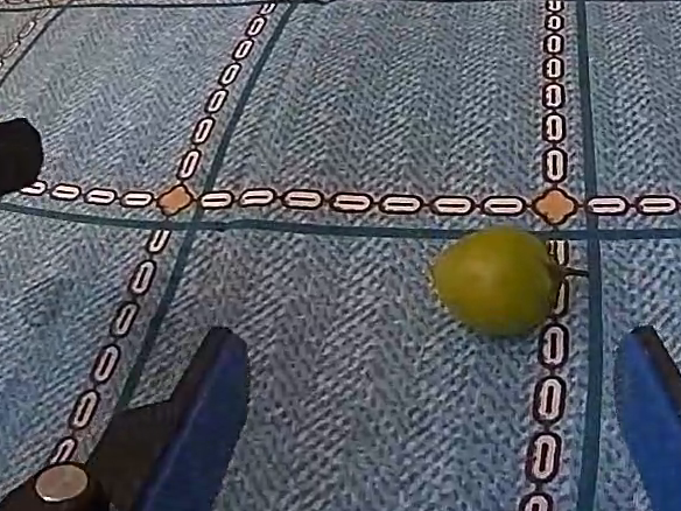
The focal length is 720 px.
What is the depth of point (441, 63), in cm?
27.5
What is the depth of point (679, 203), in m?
0.213
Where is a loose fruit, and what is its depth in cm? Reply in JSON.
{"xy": [497, 281], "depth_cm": 17.7}
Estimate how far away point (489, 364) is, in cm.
18.3
